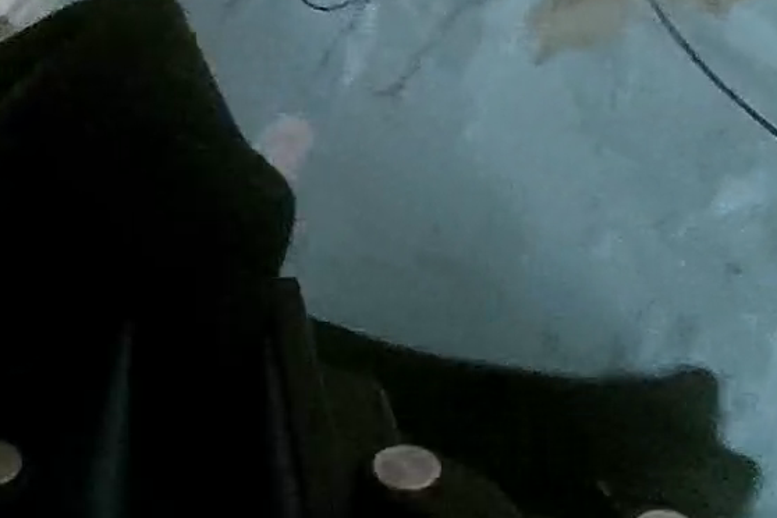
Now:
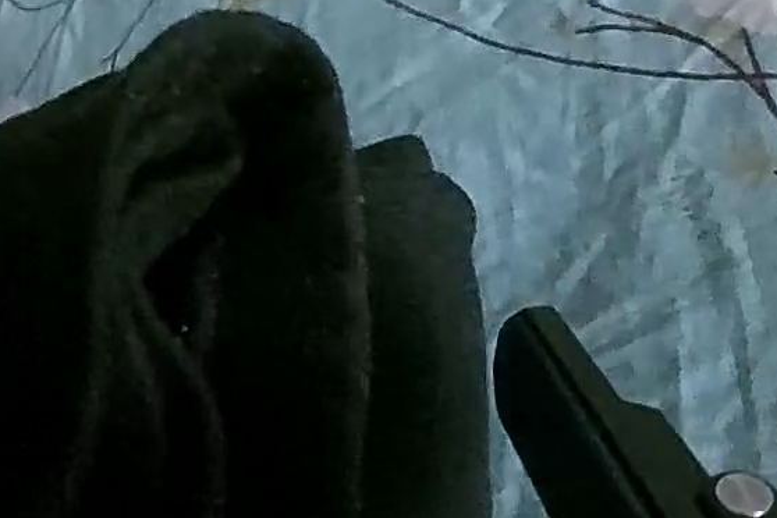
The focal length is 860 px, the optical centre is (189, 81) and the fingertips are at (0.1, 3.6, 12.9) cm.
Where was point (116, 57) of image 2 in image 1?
[404, 85]
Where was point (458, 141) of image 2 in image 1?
[775, 325]
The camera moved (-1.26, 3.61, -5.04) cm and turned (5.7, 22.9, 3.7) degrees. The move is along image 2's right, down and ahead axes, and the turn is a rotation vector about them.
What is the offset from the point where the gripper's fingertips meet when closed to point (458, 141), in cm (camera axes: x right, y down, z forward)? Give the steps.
Same point in image 1: (775, 325)
Lens distortion: too large to triangulate
Depth ≈ 19.6 cm
Right of the camera ≈ 6.4 cm
Down from the camera ≈ 1.4 cm
Offset = (right, down, depth) − fingertips = (6.4, 1.4, 19.6) − (0.1, 3.6, 12.9) = (6.3, -2.2, 6.7) cm
Would closing now pinch that exact spot? no
